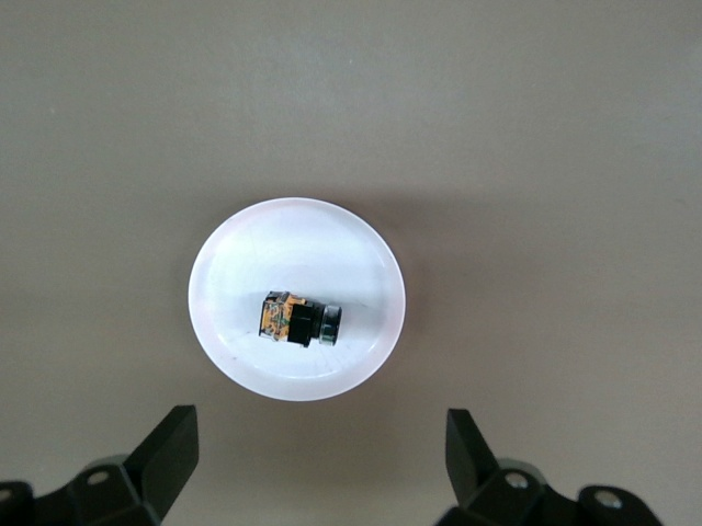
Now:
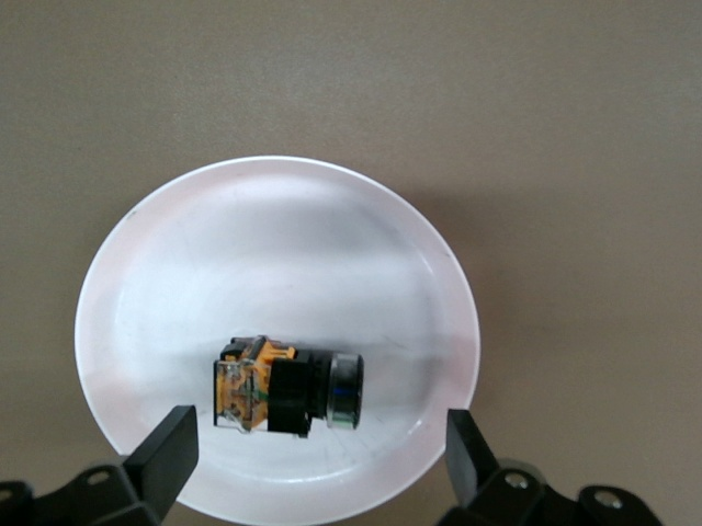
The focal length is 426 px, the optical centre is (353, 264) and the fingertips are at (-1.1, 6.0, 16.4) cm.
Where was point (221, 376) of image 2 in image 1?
[265, 309]
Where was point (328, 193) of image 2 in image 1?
[331, 218]
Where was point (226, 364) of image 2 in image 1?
[269, 303]
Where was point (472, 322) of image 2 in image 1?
[401, 295]
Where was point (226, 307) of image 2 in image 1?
[269, 273]
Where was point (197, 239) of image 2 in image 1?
[257, 235]
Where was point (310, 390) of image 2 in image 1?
[312, 322]
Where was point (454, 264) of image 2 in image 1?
[394, 263]
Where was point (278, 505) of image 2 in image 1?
[288, 388]
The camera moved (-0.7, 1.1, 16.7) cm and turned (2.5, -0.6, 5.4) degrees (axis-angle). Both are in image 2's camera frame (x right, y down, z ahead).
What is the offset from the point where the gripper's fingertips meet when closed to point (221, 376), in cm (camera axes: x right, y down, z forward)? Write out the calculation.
Match in image 1: (265, 309)
Lens distortion: small
With the camera's turn undone = (265, 309) rotated by (-2.5, 0.6, -5.4) degrees = (275, 336)
Disparity in x = 275 - 221 = 54 px
Pixels from centre = 275 - 353 = -78 px
Depth = (focal length × move right - pixels from centre × move ahead) / disparity = (426 × (-0.7) - (-78) × 16.7) / 54 = (-298.2 - (-1302.6)) / 54 = 1004.4 / 54 = 18.6 cm
Right of the camera = (x - centre x) × depth / focal length = (221 - 353) × 18.6 / 426 = -5.8 cm
Down from the camera = (y - centre y) × depth / focal length = (376 - 264) × 18.6 / 426 = 4.9 cm
From the fingertips = (right, down, depth) - fingertips = (-5.8, 4.9, 18.6) - (-1.1, 6.0, 16.4) = (-4.7, -1.1, 2.2) cm
Is that point where the fingertips would close? no
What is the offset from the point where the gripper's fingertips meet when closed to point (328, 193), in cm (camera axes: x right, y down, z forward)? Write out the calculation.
Match in image 1: (331, 218)
Lens distortion: small
With the camera's turn undone = (331, 218) rotated by (-2.5, 0.6, -5.4) degrees = (332, 239)
Disparity in y = 239 - 193 = 46 px
Pixels from centre = 239 - 264 = -25 px
Depth = (focal length × move down - pixels from centre × move ahead) / disparity = (426 × 1.1 - (-25) × 16.7) / 46 = (468.6 - (-417.5)) / 46 = 886.1 / 46 = 19.3 cm
Right of the camera = (x - centre x) × depth / focal length = (328 - 353) × 19.3 / 426 = -1.1 cm
Down from the camera = (y - centre y) × depth / focal length = (193 - 264) × 19.3 / 426 = -3.2 cm
From the fingertips = (right, down, depth) - fingertips = (-1.1, -3.2, 19.3) - (-1.1, 6.0, 16.4) = (0.0, -9.2, 2.9) cm
Is that point where the fingertips would close? no
